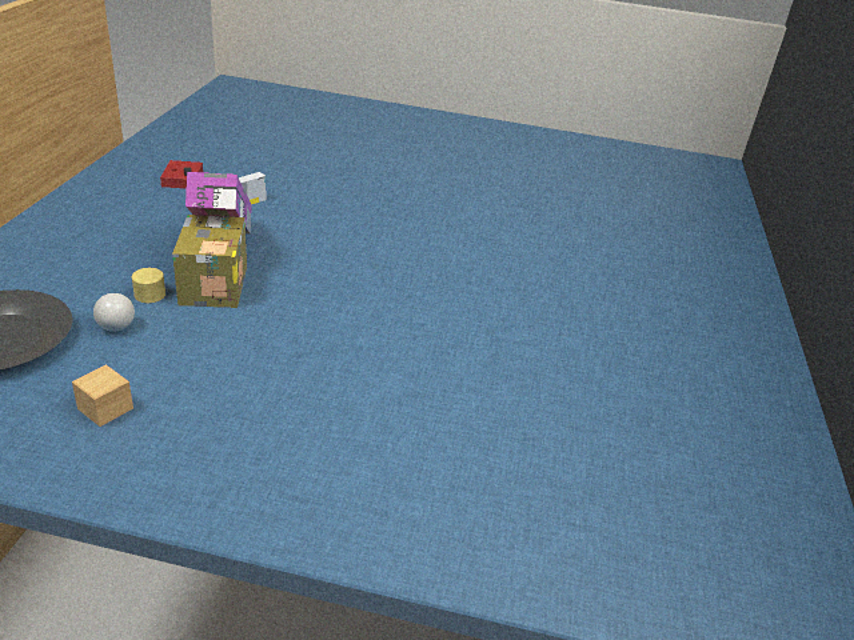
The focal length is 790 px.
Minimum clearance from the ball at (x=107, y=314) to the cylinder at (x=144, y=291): 3.3 cm
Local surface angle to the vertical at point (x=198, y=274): 0°
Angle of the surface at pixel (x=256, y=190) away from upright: 0°
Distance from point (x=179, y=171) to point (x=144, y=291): 33.4 cm
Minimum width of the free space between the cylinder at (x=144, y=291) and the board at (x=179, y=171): 27.2 cm
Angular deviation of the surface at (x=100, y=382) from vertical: 90°
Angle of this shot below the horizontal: 35°
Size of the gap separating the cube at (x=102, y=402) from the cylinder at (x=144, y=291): 16.2 cm
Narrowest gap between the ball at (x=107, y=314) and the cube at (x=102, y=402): 9.2 cm
